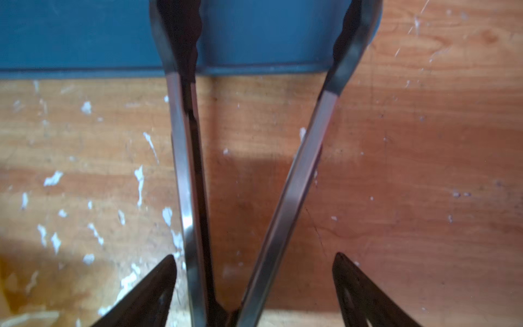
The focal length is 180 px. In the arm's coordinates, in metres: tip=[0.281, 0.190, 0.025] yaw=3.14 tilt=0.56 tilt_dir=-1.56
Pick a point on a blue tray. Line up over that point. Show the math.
Blue tray: pixel (64, 39)
Spot straight below the gripper: (257, 253)
Error right in the image ≈ -0.118 m
Error up in the image ≈ 0.120 m
Image right, in the arm's axes = (cos(yaw), sin(yaw)) = (cos(3.14), sin(3.14)) = (-1.000, 0.002)
Image up, in the arm's axes = (-sin(yaw), cos(yaw)) = (-0.002, -1.000)
Move = error right × image right + error up × image up = -0.118 × (-1.000, 0.002) + 0.120 × (-0.002, -1.000) = (0.118, -0.120) m
Goal = tip + move = (0.281, 0.190) + (0.118, -0.120) = (0.399, 0.070) m
Length of the move = √(0.118² + (-0.120)²) = 0.168 m
Lined up already (within 0.02 m)? 0.168 ≥ 0.02, so no
